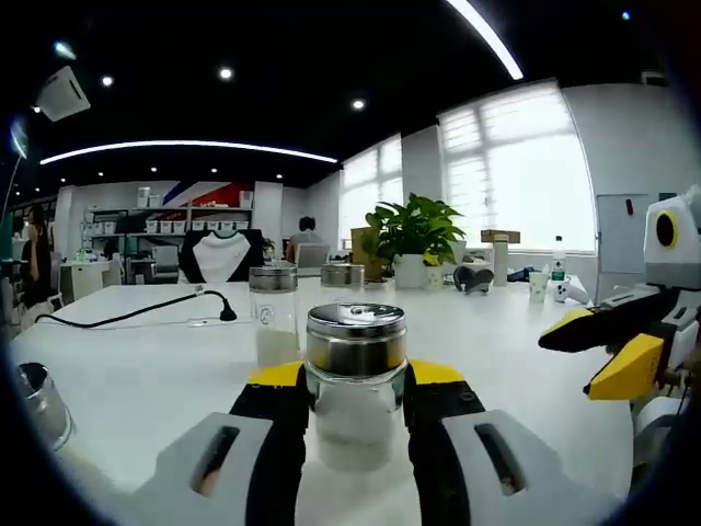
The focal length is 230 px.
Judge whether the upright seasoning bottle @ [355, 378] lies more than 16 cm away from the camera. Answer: nope
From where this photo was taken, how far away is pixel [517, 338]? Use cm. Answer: 30.7 cm
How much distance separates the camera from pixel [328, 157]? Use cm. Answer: 377.6 cm
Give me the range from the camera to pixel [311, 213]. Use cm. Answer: 539.4 cm
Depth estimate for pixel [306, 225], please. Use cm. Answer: 273.1 cm
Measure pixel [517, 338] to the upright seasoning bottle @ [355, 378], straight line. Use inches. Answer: 14.4 in
